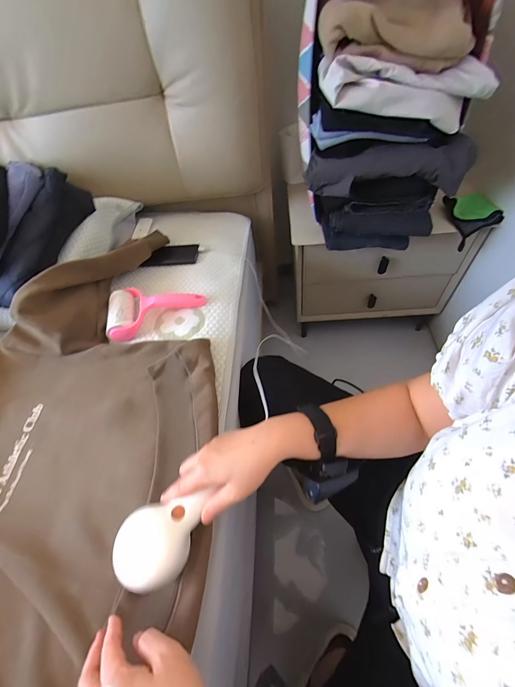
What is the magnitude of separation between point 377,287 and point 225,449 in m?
0.754

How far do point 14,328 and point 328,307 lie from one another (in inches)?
32.46

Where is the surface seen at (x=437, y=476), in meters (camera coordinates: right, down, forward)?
(0.152, 0.112, 0.248)

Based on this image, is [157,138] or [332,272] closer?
[157,138]

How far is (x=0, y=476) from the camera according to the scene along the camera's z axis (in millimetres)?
456

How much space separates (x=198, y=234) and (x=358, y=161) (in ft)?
1.316

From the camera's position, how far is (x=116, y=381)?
1.706 feet

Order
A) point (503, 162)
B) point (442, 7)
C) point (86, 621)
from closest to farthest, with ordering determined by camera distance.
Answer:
point (86, 621) < point (442, 7) < point (503, 162)

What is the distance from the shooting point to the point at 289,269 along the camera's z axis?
4.215 ft

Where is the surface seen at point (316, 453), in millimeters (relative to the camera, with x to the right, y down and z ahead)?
(69, 129, 343)

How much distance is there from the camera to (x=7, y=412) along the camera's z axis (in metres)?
0.523

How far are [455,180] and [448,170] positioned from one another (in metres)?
0.033

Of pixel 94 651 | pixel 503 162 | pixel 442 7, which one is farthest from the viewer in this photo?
pixel 503 162

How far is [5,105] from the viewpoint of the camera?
0.654 metres

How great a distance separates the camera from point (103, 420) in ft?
1.572

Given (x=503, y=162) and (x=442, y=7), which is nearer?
(x=442, y=7)

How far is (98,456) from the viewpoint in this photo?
0.446 metres

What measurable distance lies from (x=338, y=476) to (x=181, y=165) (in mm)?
765

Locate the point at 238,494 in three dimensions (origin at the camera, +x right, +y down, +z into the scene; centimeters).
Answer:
(-2.0, 16.6, 32.3)

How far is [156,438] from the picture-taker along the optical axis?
1.493 ft

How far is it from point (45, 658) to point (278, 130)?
1.139 metres

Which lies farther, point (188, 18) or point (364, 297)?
point (364, 297)

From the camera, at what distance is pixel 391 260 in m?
0.808
